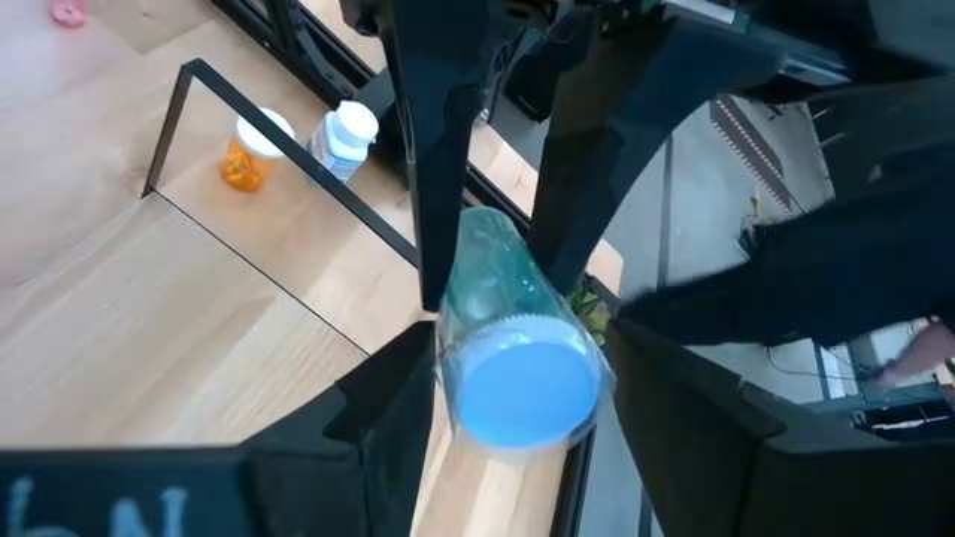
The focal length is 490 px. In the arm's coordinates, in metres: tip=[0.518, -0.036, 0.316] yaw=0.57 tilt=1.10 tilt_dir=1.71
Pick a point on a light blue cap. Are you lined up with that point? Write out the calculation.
Light blue cap: at (528, 370)
Spot straight below the gripper: (185, 503)
Gap right in the picture ≈ -0.012 m, ignoring height (the point only appears right of the landing spot because of the viewpoint)
Gap up in the picture ≈ -0.014 m, ignoring height (the point only appears above the landing spot because of the viewpoint)
Picture right, in the arm's axes = (cos(yaw), sin(yaw)) = (cos(0.57), sin(0.57)) = (0.842, 0.540)
Picture up, in the arm's axes = (-sin(yaw), cos(yaw)) = (-0.540, 0.842)
Move = gap right * picture right + gap up * picture up = -0.012 * (0.842, 0.540) + (-0.014) * (-0.540, 0.842) = (-0.003, -0.018) m
Goal = tip + move = (0.518, -0.036) + (-0.003, -0.018) = (0.515, -0.054) m
Distance to move = sqrt((-0.003)^2 + (-0.018)^2) = 0.018 m
Lined up (within 0.02 m)? 0.018 < 0.02, so yes
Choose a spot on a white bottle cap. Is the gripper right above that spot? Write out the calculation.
White bottle cap: at (352, 118)
Spot straight below the gripper: (185, 503)
Gap right in the picture ≈ 0.023 m
Gap up in the picture ≈ 0.301 m
Picture right, in the arm's axes = (cos(yaw), sin(yaw)) = (cos(0.57), sin(0.57)) = (0.842, 0.540)
Picture up, in the arm's axes = (-sin(yaw), cos(yaw)) = (-0.540, 0.842)
Move = gap right * picture right + gap up * picture up = 0.023 * (0.842, 0.540) + 0.301 * (-0.540, 0.842) = (-0.143, 0.266) m
Goal = tip + move = (0.518, -0.036) + (-0.143, 0.266) = (0.375, 0.230) m
Distance to move = sqrt((-0.143)^2 + 0.266^2) = 0.302 m
Lined up (within 0.02 m)? 0.302 >= 0.02, so no
